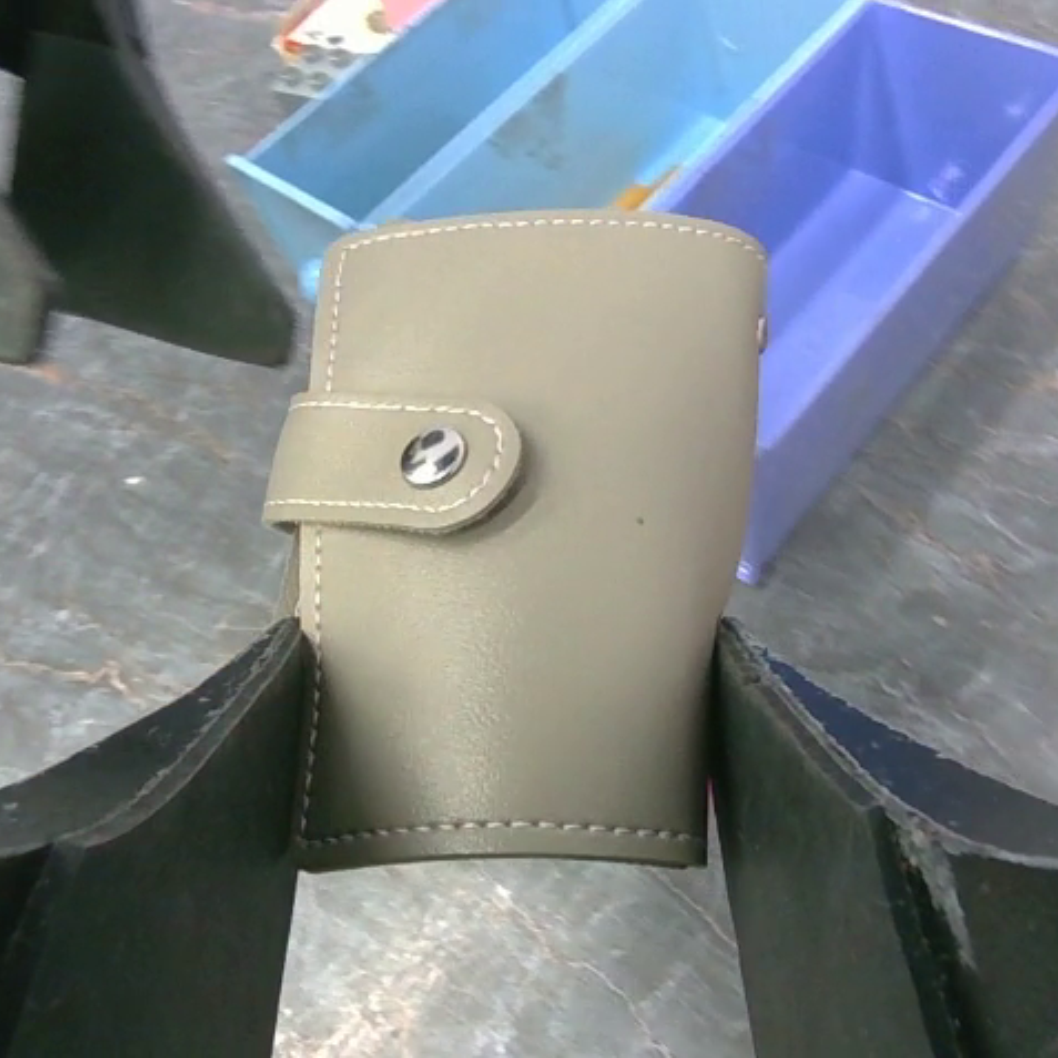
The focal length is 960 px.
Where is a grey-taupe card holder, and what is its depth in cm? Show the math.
Pixel: (511, 480)
Edges: (296, 540), (739, 540)
Apparent span = 739 − 296 = 443 px
Actual span ≈ 6.3 cm
Depth = focal length × actual span / apparent span = 960 × 6.3 / 443 = 13.7 cm
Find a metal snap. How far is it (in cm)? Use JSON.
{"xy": [440, 449], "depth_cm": 12.9}
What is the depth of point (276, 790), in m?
0.113
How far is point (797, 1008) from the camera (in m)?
0.095
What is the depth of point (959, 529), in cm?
28.7
